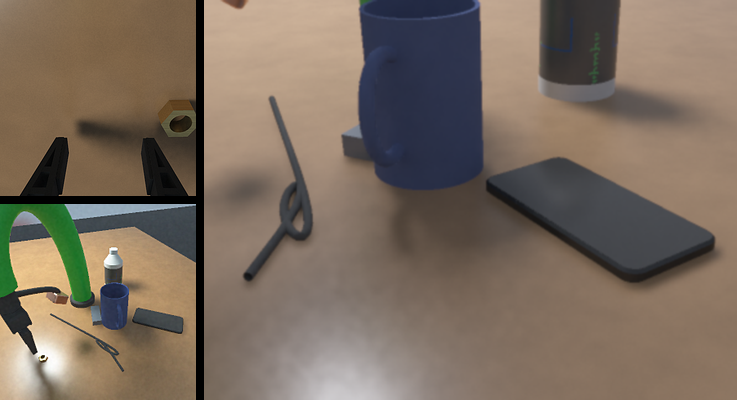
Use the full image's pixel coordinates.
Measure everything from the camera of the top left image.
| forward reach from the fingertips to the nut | 1.3 centimeters |
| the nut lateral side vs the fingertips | Right |
